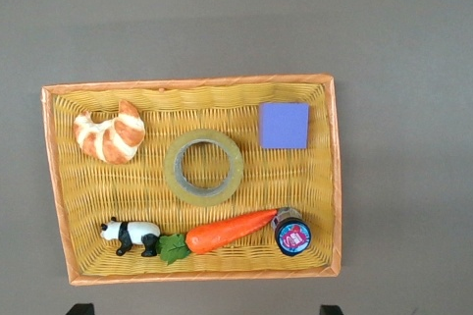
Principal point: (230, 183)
Question: Along the camera axes (x right, y down, z forward), how far is the tape from the camera in each direction? Give signed values in cm.
Answer: (-5.3, 1.6, 54.4)

